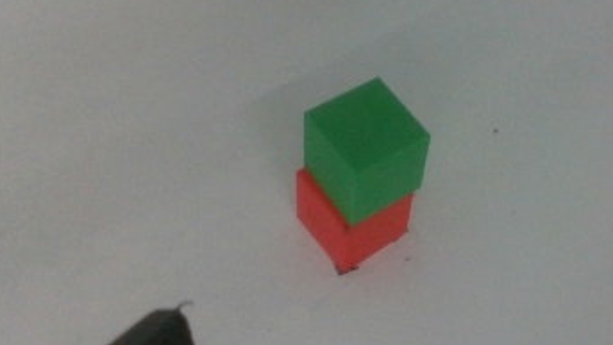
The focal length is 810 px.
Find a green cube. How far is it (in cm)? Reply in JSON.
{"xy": [367, 138], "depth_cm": 42.7}
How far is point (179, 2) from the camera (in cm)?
63.3
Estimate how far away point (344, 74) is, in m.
0.599
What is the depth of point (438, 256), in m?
0.511
